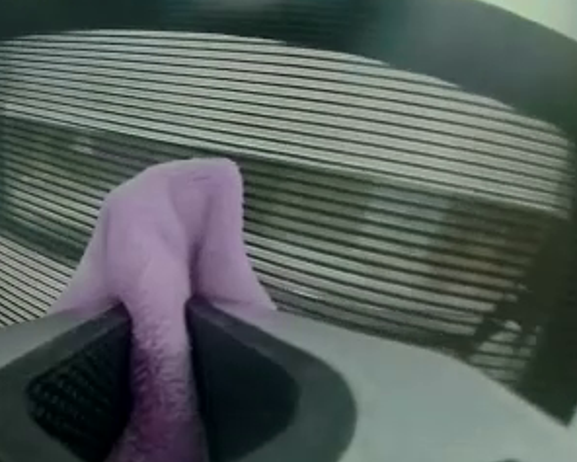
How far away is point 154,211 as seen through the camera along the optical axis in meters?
0.097

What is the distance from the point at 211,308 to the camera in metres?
0.099

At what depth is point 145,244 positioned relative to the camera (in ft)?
0.307

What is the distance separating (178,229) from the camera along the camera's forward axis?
102 mm

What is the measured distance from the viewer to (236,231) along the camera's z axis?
112mm

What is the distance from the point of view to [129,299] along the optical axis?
0.092 metres

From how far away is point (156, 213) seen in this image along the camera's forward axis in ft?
0.319

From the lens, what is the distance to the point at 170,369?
9.8cm

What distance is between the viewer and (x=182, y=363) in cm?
10.0
